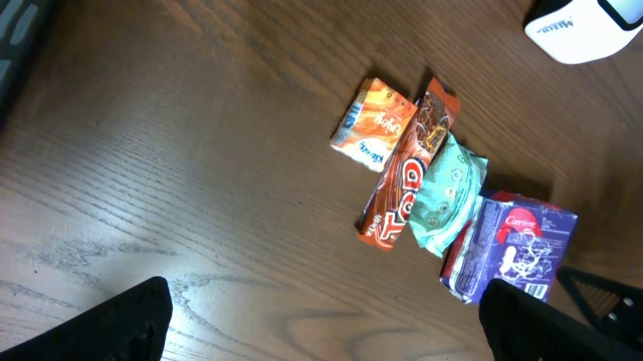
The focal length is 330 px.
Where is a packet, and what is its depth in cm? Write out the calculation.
Position in the image: (380, 111)
Endpoints: (354, 159), (393, 90)
Size in pixels = √((393 − 354)² + (159 − 90)²) = 79 px
True size ≈ 7.1 cm
Distance from the camera = focal length × true size ÷ size in pixels = 330 × 7.1 ÷ 79 = 29.7 cm
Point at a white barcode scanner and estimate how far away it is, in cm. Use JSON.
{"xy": [581, 29], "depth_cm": 31.1}
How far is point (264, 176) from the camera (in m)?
0.31
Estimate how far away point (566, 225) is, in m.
0.36
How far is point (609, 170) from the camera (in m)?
0.45
